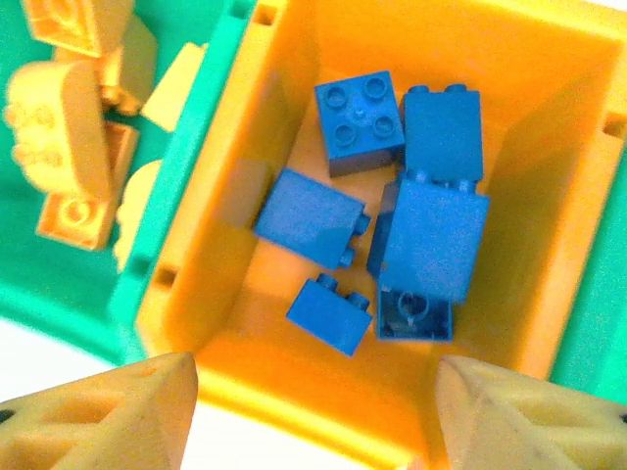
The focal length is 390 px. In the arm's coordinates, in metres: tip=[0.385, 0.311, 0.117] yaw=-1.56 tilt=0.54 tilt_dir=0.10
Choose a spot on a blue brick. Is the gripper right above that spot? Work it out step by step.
Blue brick: pixel (338, 320)
Spot straight below the gripper: (325, 328)
Offset right in the picture ≈ 0.005 m
Offset up in the picture ≈ 0.003 m
Picture right, in the arm's axes = (cos(yaw), sin(yaw)) = (cos(-1.56), sin(-1.56)) = (0.011, -1.000)
Picture up, in the arm's axes = (-sin(yaw), cos(yaw)) = (1.000, 0.011)
Move = offset right · picture right + offset up · picture up = 0.005 · (0.011, -1.000) + 0.003 · (1.000, 0.011) = (0.003, -0.005) m
Target = tip + move = (0.385, 0.311) + (0.003, -0.005) = (0.388, 0.306) m
Length of the move = √(0.003² + (-0.005)²) = 0.006 m
Lined up (within 0.02 m)? 0.006 < 0.02, so yes
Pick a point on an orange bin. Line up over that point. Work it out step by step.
Orange bin: pixel (545, 63)
Spot straight below the gripper: (325, 328)
Offset right in the picture ≈ 0.078 m
Offset up in the picture ≈ 0.096 m
Picture right, in the arm's axes = (cos(yaw), sin(yaw)) = (cos(-1.56), sin(-1.56)) = (0.011, -1.000)
Picture up, in the arm's axes = (-sin(yaw), cos(yaw)) = (1.000, 0.011)
Move = offset right · picture right + offset up · picture up = 0.078 · (0.011, -1.000) + 0.096 · (1.000, 0.011) = (0.097, -0.077) m
Target = tip + move = (0.385, 0.311) + (0.097, -0.077) = (0.482, 0.234) m
Length of the move = √(0.097² + (-0.077)²) = 0.124 m
Lined up to begin with (within 0.02 m)? 0.124 ≥ 0.02, so no
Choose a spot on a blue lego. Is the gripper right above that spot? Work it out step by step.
Blue lego: pixel (360, 117)
Spot straight below the gripper: (325, 328)
Offset right in the picture ≈ 0.014 m
Offset up in the picture ≈ 0.085 m
Picture right, in the arm's axes = (cos(yaw), sin(yaw)) = (cos(-1.56), sin(-1.56)) = (0.011, -1.000)
Picture up, in the arm's axes = (-sin(yaw), cos(yaw)) = (1.000, 0.011)
Move = offset right · picture right + offset up · picture up = 0.014 · (0.011, -1.000) + 0.085 · (1.000, 0.011) = (0.085, -0.013) m
Target = tip + move = (0.385, 0.311) + (0.085, -0.013) = (0.470, 0.298) m
Length of the move = √(0.085² + (-0.013)²) = 0.086 m
Lined up (within 0.02 m)? 0.086 ≥ 0.02, so no
